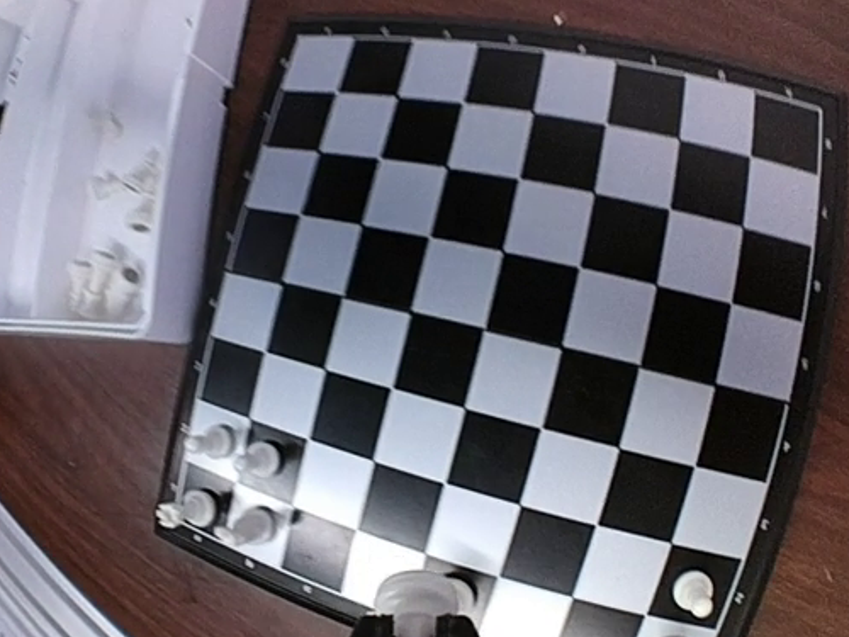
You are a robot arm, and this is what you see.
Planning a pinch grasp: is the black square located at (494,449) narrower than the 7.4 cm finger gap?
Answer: Yes.
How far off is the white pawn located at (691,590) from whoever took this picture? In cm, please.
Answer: About 18.8 cm.
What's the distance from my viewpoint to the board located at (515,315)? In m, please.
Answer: About 0.225 m.
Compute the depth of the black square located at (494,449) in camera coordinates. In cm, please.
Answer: About 22.3 cm.
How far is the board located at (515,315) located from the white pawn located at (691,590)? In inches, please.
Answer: About 5.1 in.
